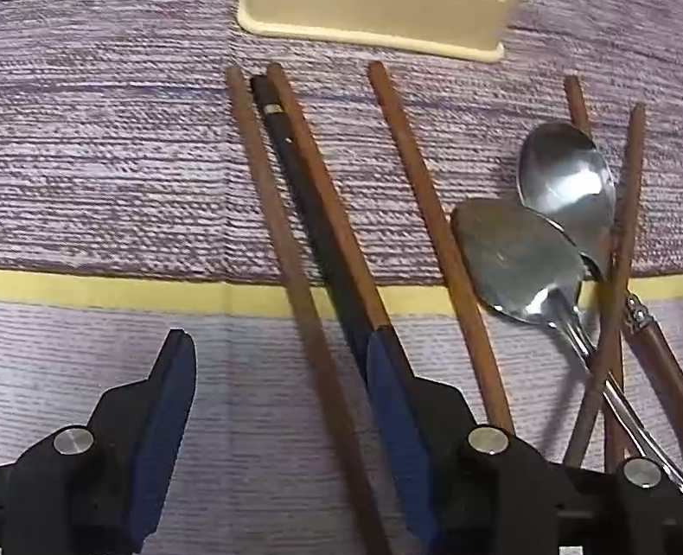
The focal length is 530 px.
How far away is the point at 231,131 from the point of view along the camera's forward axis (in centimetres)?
18.5

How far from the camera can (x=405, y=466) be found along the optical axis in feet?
0.278

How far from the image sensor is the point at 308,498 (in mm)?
128

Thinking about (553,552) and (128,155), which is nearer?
(553,552)

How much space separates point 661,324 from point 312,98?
0.165 m

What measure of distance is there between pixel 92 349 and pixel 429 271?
10.5cm

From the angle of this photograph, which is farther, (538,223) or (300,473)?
(538,223)

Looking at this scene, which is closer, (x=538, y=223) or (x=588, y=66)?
(x=538, y=223)

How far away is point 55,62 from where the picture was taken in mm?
188

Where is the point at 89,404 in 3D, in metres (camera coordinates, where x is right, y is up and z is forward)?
(-0.066, -0.036, 0.128)

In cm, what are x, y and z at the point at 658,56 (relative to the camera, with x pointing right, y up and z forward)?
(22.1, 13.9, 29.2)

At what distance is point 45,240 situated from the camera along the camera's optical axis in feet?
0.486

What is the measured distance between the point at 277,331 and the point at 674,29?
15.44 inches

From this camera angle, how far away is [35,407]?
123 mm

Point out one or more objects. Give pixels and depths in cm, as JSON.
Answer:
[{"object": "black chopstick", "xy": [311, 211], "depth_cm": 16.9}, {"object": "brown chopstick", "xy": [306, 308], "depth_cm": 15.3}]

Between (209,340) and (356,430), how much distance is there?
0.155 feet

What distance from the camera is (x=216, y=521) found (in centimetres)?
12.0

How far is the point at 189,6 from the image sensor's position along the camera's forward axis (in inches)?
8.78
